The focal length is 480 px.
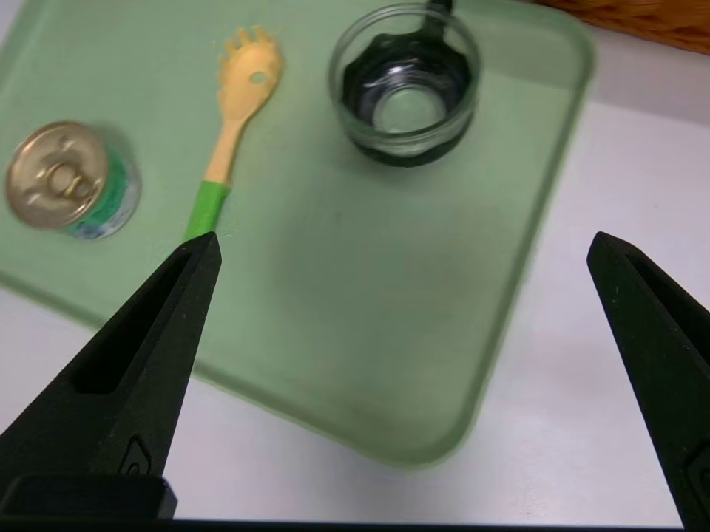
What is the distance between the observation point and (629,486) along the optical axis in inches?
9.03

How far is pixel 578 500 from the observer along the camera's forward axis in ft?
0.76

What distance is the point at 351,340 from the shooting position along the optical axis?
265 millimetres

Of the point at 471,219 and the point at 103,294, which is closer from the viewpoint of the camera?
the point at 471,219

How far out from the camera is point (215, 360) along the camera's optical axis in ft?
0.90

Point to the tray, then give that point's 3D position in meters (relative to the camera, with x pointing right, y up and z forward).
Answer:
(357,355), at (0.001, -0.049, 0.262)

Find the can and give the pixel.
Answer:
(69, 181)

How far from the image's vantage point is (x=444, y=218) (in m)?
0.27

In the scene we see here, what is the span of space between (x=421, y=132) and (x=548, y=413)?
15.5 centimetres

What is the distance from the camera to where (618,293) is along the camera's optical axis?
0.10m

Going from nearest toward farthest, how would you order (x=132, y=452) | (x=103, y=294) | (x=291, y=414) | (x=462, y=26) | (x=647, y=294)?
1. (x=132, y=452)
2. (x=647, y=294)
3. (x=462, y=26)
4. (x=291, y=414)
5. (x=103, y=294)

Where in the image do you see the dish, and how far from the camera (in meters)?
(405, 85), 0.283 meters

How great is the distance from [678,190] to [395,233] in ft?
0.50

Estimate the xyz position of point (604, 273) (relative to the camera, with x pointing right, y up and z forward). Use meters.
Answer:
(0.058, -0.002, 0.110)

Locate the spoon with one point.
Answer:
(231, 125)

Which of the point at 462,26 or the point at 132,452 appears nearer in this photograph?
the point at 132,452

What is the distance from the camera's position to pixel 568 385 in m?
0.24

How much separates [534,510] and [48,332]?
298 mm

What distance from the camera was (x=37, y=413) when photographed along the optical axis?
66 mm

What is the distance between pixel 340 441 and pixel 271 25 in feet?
0.86

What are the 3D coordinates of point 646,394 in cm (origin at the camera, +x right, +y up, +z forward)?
(5.7, -2.5, 9.2)
